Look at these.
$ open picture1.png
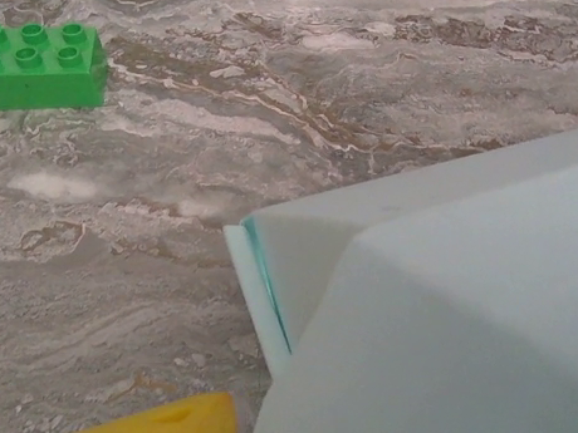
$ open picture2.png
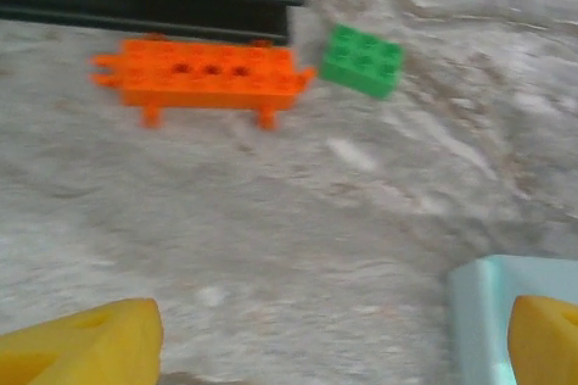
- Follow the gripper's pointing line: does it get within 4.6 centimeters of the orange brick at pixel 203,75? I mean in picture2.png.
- No.
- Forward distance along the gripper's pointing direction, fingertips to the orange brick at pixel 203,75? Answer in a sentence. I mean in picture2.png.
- Only counting the approach direction, the orange brick at pixel 203,75 is forward of the fingertip plane by 19 centimeters.
